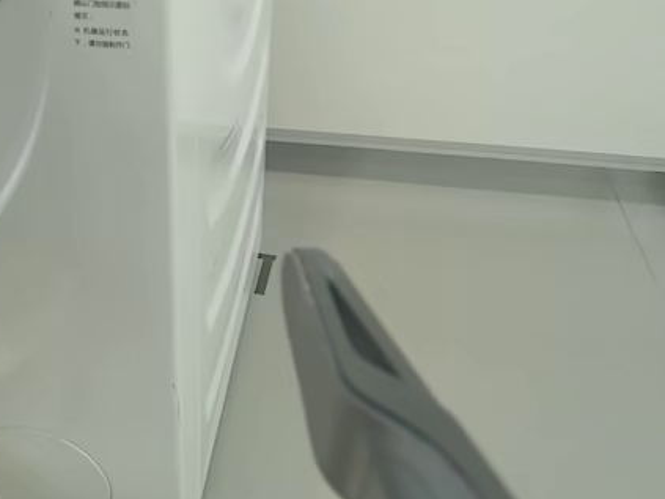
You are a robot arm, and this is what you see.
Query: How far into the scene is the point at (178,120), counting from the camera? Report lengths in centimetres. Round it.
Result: Approximately 37 cm.
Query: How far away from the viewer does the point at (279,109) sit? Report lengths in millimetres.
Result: Approximately 992 mm.
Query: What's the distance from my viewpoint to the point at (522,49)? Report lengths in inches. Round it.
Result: Approximately 38 in.
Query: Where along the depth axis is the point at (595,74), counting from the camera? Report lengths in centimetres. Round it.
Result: Approximately 100 cm.
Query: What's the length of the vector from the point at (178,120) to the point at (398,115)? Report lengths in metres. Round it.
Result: Approximately 0.66 m.
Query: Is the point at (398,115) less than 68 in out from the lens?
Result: Yes.
